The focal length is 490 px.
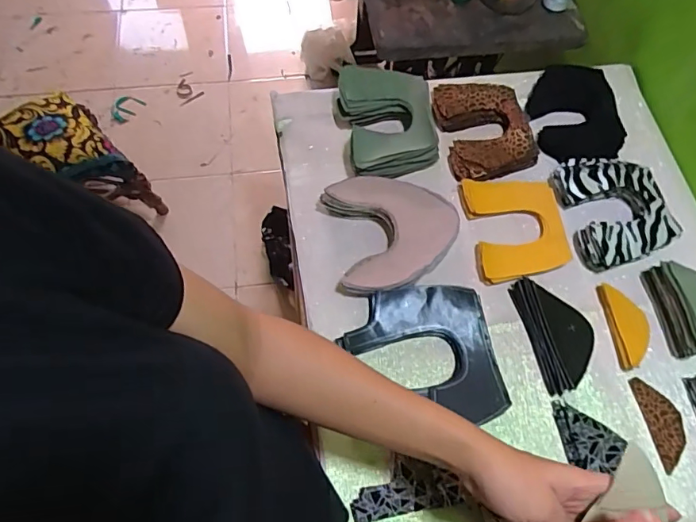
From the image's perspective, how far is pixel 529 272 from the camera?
0.665 m

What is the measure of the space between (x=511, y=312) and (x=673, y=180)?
0.379m

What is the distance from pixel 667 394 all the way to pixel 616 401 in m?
0.066

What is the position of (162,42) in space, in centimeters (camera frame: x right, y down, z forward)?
(-74.1, -87.3, 197.5)

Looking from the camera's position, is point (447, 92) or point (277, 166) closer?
point (447, 92)

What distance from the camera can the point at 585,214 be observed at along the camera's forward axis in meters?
0.741

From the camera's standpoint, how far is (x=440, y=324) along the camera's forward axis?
62.2 centimetres

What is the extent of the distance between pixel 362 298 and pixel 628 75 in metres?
0.625

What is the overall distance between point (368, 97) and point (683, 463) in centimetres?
62.4

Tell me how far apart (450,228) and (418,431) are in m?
0.334

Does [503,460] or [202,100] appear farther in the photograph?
[202,100]

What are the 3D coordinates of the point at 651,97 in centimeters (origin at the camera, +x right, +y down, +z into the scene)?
(51.1, -27.4, 83.0)

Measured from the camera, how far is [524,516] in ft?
1.168

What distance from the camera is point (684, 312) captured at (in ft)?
2.032

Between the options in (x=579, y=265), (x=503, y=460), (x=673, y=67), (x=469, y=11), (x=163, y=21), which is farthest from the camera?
(x=163, y=21)

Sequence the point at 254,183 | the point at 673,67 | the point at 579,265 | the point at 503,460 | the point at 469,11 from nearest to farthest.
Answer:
the point at 503,460 → the point at 579,265 → the point at 673,67 → the point at 469,11 → the point at 254,183

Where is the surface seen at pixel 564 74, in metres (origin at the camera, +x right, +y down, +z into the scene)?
(0.347, -0.298, 0.791)

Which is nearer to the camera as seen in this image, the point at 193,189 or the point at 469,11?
the point at 469,11

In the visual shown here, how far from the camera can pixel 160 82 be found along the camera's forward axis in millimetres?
1854

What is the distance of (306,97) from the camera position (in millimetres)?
800

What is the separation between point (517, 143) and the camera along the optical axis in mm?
745

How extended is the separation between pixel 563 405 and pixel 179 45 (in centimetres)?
196.6

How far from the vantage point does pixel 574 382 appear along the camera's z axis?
1.927 ft
